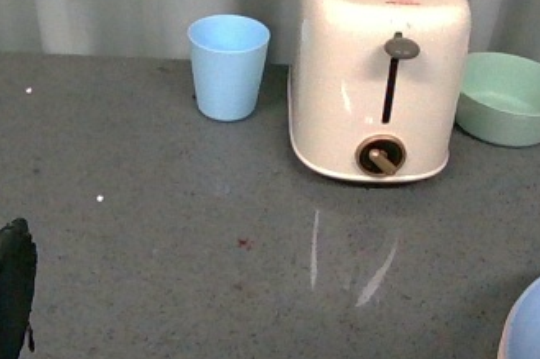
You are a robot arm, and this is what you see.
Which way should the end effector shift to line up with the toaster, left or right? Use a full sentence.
With the gripper as reference, the toaster sits to the right.
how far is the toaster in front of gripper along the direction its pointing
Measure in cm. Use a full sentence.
In the pointing direction, the distance still to close between the jaws and the toaster is 36.4 cm.
